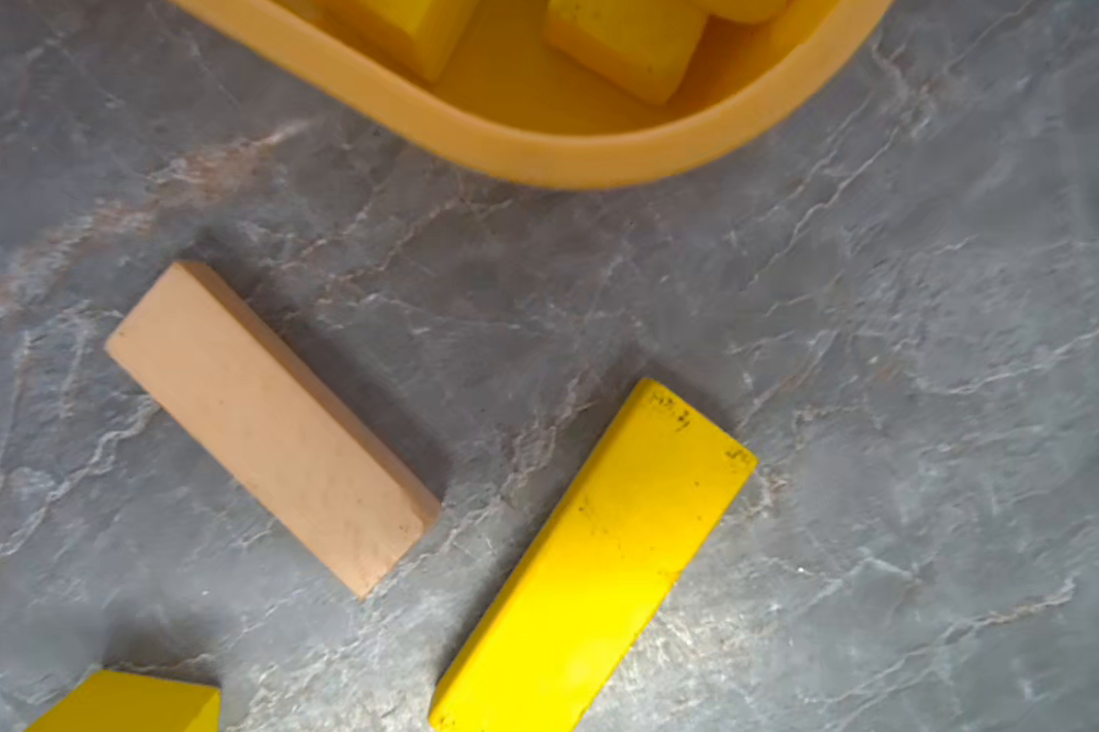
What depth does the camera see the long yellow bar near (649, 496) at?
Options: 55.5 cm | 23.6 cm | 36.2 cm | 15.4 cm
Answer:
15.4 cm
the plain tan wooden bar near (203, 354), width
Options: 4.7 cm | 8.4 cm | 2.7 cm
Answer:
2.7 cm
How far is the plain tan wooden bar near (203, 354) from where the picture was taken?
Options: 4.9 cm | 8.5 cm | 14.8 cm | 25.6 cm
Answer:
14.8 cm
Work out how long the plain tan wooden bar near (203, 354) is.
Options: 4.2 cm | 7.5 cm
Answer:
7.5 cm
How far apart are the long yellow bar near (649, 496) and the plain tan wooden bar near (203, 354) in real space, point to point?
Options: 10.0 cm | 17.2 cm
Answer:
10.0 cm
